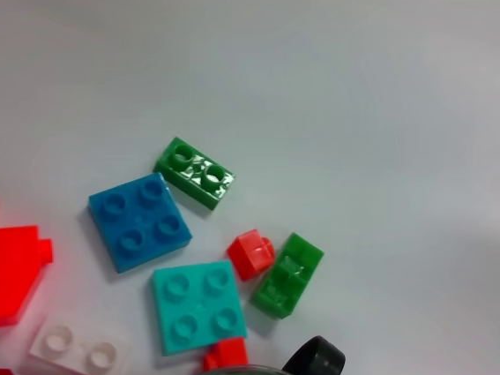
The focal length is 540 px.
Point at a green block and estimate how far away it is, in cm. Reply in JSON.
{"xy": [185, 168], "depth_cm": 22.0}
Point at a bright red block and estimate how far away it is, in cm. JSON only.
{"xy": [251, 251], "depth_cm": 20.8}
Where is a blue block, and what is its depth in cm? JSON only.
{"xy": [140, 223], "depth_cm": 20.5}
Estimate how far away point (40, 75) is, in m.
0.230
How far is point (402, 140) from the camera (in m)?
0.268
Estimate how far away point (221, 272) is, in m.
0.206
